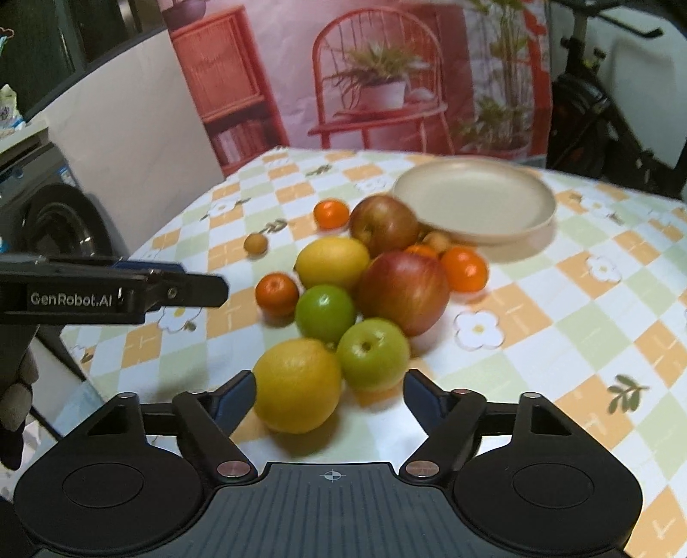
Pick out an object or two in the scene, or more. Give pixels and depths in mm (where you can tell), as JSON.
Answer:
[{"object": "washing machine", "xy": [51, 214]}, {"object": "lemon", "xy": [296, 385], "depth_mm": 176}]

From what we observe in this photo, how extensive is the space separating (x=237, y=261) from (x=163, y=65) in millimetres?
1029

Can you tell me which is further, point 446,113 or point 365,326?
point 446,113

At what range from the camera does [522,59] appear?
739 mm

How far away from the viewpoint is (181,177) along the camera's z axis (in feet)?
3.70

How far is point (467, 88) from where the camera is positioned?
2.697ft

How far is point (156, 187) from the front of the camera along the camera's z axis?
1.12 metres

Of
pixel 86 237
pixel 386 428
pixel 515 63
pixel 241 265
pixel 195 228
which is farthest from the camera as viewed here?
pixel 86 237

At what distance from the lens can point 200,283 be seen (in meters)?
0.17

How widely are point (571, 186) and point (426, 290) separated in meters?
0.37

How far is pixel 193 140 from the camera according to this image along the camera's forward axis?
1.04 m

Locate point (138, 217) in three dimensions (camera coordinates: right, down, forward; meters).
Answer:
(-0.817, -0.359, 1.182)

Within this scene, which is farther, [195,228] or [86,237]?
[86,237]

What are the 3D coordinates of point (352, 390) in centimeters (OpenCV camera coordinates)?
(1.8, 6.4, 22.3)

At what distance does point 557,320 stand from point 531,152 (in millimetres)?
1189

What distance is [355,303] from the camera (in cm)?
25.3

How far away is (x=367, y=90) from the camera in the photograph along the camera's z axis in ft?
2.62

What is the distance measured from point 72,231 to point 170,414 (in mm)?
1322
